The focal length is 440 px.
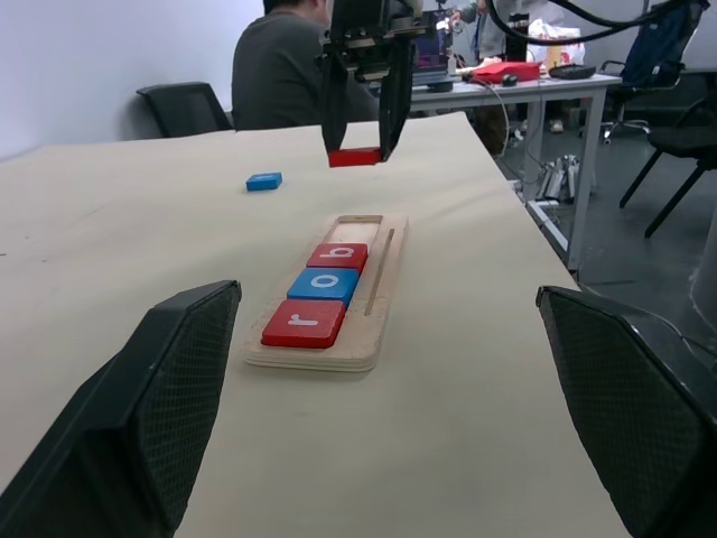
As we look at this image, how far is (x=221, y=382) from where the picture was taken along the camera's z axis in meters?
0.089

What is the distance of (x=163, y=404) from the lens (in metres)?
0.063

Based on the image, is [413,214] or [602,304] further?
[413,214]

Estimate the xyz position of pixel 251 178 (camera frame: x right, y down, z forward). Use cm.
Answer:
(-10.6, -9.4, 44.5)

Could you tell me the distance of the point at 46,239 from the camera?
358mm

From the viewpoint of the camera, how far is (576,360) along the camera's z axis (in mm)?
85

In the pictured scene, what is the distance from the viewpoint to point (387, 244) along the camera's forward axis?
27.5cm

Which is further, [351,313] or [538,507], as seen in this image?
[351,313]

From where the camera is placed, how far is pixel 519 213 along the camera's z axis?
1.029ft

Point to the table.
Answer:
(133,257)

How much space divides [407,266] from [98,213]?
320mm

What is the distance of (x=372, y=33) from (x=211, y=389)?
0.856ft

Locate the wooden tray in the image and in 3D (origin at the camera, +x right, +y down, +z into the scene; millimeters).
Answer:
(381, 303), at (12, 15, 209)

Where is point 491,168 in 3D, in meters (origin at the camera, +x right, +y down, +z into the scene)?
(0.134, -0.103, 0.437)

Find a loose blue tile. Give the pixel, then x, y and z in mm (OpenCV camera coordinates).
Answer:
(264, 182), at (-89, -88, 430)

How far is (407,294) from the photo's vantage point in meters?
0.223

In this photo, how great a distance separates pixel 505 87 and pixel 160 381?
1.405 m

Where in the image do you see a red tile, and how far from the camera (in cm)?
(353, 156), 32.7 cm

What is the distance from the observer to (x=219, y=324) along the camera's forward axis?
0.282 feet
